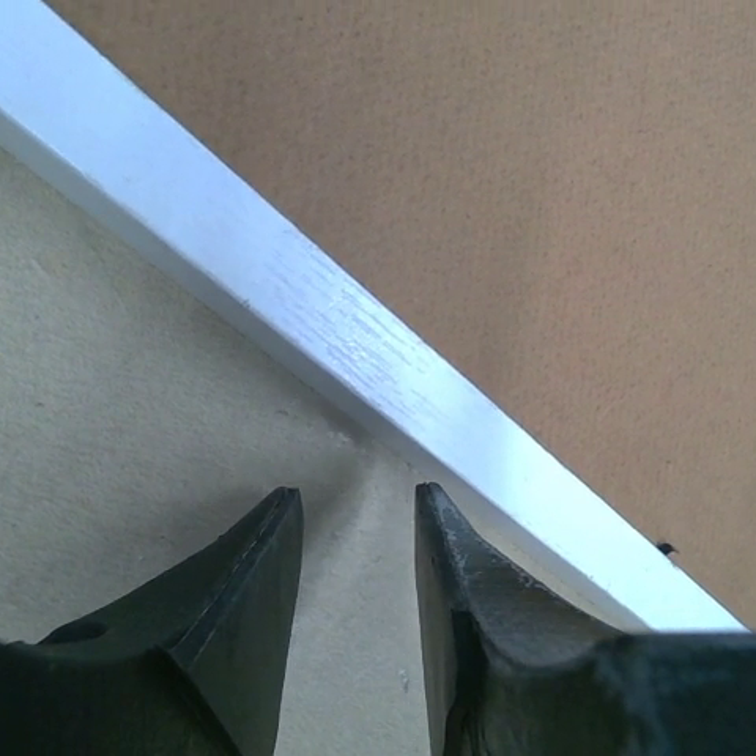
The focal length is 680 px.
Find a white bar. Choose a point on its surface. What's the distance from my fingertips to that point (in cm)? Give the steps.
Where the fingertips would meet: at (358, 499), depth ≈ 14.8 cm
White bar: at (2, 59), depth ≈ 11.5 cm
Ahead = object depth − fingertip depth = 11.5 − 14.8 = -3.3 cm
Right of the fingertips ≈ -6.0 cm
Down from the fingertips ≈ -8.1 cm
Straight-line distance = √(ahead² + right² + down²) = √((-3.3)² + (-6.0)² + (-8.1)²) = 10.6 cm
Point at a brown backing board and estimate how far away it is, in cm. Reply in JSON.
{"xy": [646, 192], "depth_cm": 19.2}
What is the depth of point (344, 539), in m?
0.163
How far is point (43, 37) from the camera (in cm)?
11.8
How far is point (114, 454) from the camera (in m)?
0.137
